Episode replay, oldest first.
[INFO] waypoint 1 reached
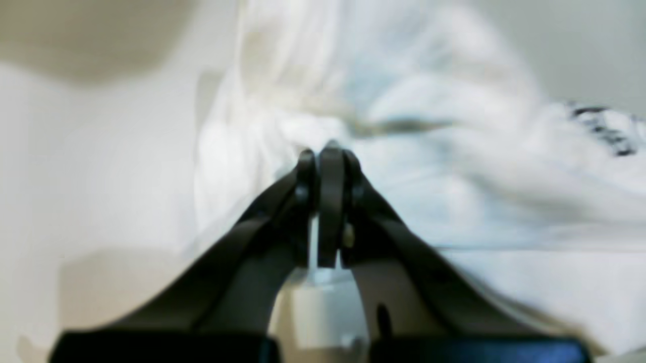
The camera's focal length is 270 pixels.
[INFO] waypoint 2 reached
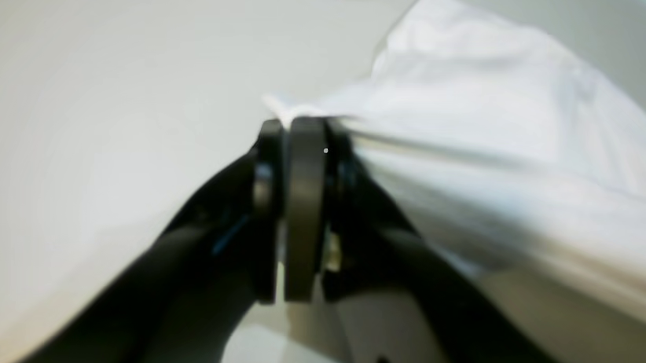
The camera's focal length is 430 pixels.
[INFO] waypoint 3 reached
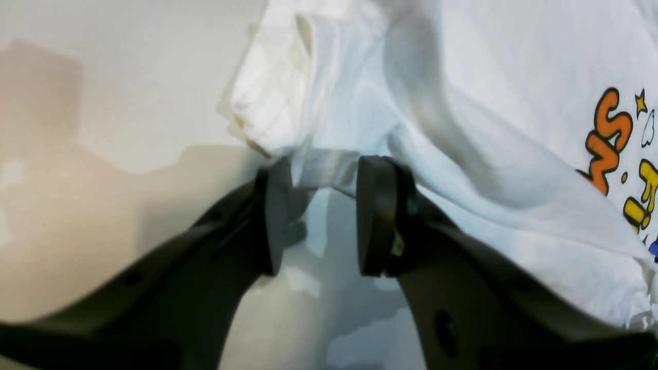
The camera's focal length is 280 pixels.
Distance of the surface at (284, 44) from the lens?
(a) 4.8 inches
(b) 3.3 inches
(a)
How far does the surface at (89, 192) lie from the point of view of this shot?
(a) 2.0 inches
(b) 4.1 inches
(b)
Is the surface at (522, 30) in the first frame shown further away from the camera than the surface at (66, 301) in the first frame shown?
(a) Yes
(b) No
(a)
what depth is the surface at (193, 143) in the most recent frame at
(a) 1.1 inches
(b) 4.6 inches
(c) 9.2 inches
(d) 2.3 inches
(b)
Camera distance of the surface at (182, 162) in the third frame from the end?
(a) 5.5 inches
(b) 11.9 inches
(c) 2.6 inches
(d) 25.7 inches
(a)
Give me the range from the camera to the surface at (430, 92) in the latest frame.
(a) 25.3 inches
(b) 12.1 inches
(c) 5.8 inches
(c)
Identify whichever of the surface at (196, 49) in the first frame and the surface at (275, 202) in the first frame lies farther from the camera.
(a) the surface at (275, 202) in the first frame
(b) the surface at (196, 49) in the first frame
(b)
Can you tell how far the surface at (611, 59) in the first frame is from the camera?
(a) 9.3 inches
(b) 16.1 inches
(a)
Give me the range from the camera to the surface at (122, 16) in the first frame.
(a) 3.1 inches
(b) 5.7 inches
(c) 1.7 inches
(b)
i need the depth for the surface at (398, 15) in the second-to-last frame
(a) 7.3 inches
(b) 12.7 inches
(b)
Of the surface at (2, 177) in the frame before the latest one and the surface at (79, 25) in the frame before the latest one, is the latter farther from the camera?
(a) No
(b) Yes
(b)
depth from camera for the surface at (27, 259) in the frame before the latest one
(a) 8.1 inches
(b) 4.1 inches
(a)
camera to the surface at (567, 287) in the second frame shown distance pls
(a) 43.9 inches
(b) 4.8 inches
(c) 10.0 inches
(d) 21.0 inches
(c)
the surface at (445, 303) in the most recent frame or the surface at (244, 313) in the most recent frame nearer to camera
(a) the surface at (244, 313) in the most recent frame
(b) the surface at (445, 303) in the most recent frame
(b)
